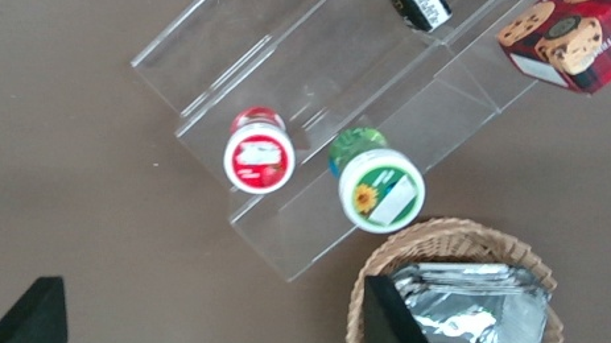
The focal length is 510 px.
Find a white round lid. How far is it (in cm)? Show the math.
Location: (259, 162)
Opposite edges: (259, 123), (259, 193)
Span in the image = 193 - 123 = 70 px
True span ~ 5.6 cm
Distance = focal length * true span / span in the image = 510 * 5.6 / 70 = 40.8 cm
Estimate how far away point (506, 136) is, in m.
0.57
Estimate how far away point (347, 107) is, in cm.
56.2
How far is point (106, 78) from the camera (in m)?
0.56
